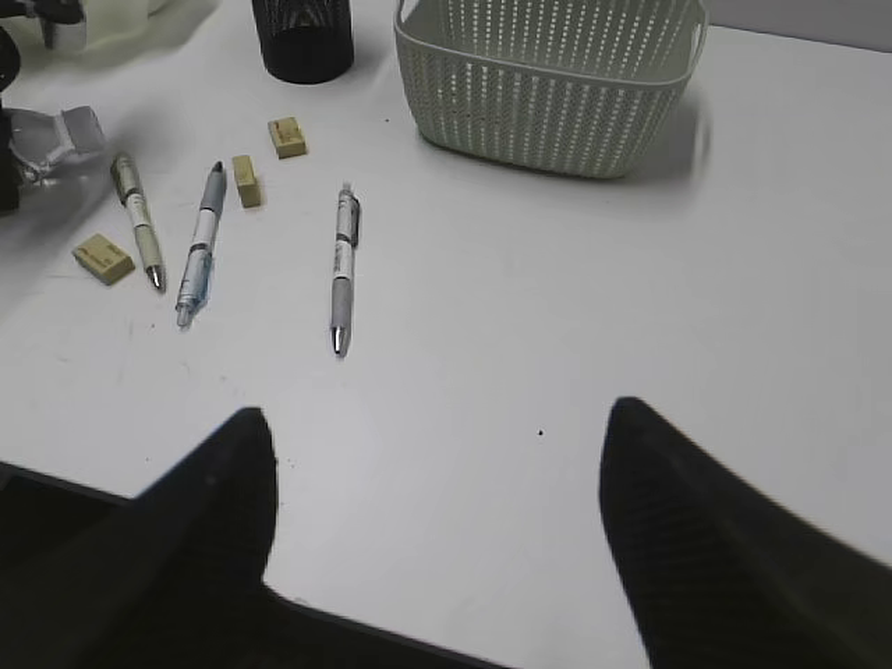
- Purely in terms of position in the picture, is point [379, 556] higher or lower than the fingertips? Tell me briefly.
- In the picture, point [379, 556] appears lower than the fingertips.
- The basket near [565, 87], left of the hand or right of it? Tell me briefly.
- Easy: right.
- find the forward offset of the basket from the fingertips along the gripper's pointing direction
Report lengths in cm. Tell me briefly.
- 35.2 centimeters or so.
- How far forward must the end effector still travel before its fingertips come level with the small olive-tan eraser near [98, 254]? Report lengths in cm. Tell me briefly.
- 31.4 centimeters ahead.
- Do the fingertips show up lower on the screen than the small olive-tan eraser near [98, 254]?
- Yes.
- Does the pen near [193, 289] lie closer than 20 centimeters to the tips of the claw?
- No.
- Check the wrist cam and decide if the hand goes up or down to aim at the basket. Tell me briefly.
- I'd say up.
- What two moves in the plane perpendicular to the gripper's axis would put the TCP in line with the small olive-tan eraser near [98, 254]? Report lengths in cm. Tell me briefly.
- Move 21.0 centimeters left and 7.5 centimeters down.
